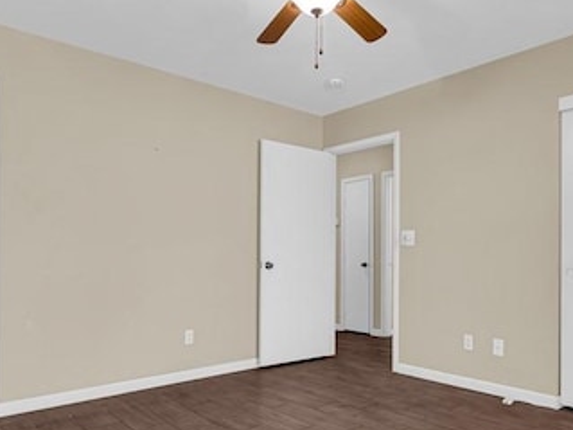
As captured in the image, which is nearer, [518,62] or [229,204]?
[518,62]

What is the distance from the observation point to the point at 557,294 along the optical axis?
3.07 m

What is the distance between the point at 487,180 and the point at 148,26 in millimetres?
2608

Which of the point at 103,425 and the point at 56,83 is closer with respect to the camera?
the point at 103,425

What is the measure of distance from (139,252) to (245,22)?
1.81 metres

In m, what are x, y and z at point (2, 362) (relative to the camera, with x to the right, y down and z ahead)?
(-1.79, 0.95, 2.99)

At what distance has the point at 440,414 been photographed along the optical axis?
2895 mm

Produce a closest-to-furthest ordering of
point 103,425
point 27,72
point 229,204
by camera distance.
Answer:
point 103,425 → point 27,72 → point 229,204

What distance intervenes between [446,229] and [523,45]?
1405 millimetres

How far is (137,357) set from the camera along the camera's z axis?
3546mm

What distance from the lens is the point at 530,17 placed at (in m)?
2.95

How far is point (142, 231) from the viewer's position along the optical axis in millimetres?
3695

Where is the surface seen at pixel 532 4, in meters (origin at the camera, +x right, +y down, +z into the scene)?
(1.45, -1.21, 2.82)

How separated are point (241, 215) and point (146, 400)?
1.75 metres

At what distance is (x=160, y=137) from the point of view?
12.7ft

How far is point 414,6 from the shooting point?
2869 millimetres

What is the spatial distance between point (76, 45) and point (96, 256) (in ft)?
4.83

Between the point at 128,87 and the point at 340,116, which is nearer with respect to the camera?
the point at 128,87

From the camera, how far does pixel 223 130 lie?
13.9 feet

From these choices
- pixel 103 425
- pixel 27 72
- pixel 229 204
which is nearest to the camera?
pixel 103 425

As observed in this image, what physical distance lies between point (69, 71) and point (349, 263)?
4143 millimetres

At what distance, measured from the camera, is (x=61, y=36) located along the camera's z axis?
3.39 meters

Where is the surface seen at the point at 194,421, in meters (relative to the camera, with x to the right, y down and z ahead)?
(-0.56, 1.29, 2.83)
